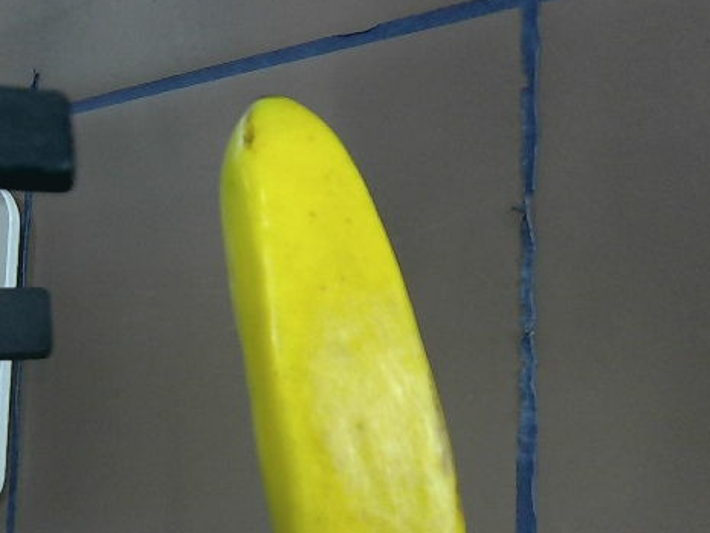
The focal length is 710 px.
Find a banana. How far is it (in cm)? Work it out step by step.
Position in the image: (355, 449)
Opposite edges: (253, 406), (430, 376)
Size in pixels = sqrt((430 - 253)^2 + (406 - 376)^2) = 180 px
Actual size ≈ 3.0 cm
Distance from the camera = focal length * actual size / size in pixels = 710 * 3.0 / 180 = 11.8 cm
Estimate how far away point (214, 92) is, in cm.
46.9
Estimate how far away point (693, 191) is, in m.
0.313
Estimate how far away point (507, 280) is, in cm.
35.5
